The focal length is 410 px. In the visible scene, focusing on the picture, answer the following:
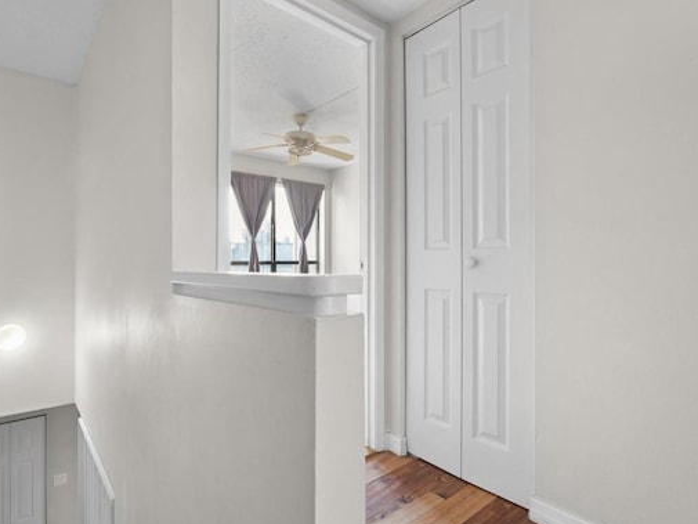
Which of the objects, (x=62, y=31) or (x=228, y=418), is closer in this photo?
(x=228, y=418)

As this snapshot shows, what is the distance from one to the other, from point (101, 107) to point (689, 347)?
8.83 feet

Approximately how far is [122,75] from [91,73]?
896mm

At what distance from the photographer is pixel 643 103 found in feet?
4.60

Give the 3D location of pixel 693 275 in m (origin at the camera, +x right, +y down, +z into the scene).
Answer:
(1.01, 0.04, 1.31)

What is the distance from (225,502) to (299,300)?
22.1 inches

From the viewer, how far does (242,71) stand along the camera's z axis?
2.96m

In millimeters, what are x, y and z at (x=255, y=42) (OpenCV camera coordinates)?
(-594, -1373, 2499)

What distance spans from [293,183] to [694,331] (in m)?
5.34

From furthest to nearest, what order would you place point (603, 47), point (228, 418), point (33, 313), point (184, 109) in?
point (33, 313) → point (603, 47) → point (184, 109) → point (228, 418)

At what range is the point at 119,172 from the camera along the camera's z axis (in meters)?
1.72

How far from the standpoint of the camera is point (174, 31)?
120cm

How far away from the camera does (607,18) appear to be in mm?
1489

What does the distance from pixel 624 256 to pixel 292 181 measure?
16.8ft

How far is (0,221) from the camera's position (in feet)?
8.38

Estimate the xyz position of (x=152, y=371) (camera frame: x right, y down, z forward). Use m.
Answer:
(-0.68, 0.38, 1.36)

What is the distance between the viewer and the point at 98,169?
212 centimetres

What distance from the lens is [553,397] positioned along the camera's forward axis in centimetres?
159

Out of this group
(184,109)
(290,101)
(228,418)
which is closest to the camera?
(228,418)

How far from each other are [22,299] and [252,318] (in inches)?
109

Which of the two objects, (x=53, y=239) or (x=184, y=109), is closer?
(x=184, y=109)

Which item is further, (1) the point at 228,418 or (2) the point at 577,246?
(2) the point at 577,246

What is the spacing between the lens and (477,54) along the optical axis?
1.88 meters
